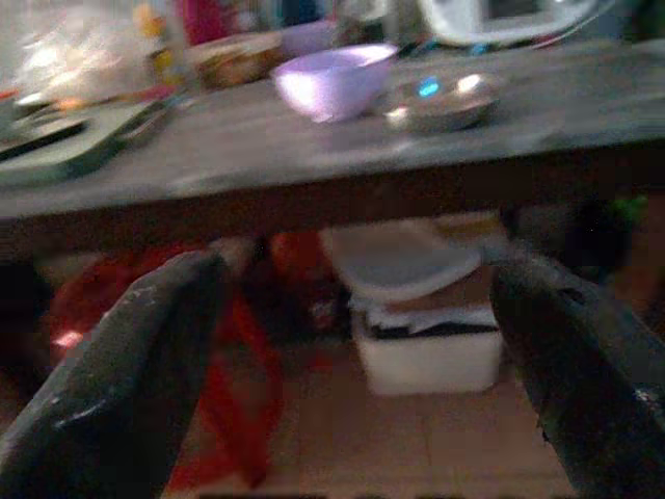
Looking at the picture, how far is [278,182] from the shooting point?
43.1 cm

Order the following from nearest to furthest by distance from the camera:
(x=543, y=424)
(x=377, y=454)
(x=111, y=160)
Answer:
(x=543, y=424)
(x=111, y=160)
(x=377, y=454)

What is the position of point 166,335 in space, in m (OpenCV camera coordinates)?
(-0.027, 0.014, 0.068)

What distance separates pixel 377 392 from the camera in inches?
38.26

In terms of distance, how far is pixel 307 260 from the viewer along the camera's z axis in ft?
3.424

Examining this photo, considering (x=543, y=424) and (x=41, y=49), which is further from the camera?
(x=41, y=49)

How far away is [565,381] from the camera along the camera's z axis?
72mm

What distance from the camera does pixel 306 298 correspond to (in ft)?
3.580

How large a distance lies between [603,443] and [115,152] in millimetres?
598

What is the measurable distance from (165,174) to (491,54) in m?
0.573

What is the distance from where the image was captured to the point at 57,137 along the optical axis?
556mm

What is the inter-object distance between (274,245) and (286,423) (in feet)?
1.360

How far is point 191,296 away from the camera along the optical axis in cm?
7.9

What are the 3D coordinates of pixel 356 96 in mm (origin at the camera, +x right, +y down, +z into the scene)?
(29, -173, 485)

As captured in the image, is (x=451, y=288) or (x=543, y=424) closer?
(x=543, y=424)

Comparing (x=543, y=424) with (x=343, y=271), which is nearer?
(x=543, y=424)

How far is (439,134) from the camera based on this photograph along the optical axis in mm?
431

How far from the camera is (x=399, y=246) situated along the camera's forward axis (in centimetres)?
96.9

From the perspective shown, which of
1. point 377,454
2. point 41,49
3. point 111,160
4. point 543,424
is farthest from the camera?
point 377,454

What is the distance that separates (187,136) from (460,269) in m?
0.610

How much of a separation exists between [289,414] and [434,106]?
0.775 metres

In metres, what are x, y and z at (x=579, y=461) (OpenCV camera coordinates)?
(0.041, 0.035, 0.068)

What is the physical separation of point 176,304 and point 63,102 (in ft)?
2.604
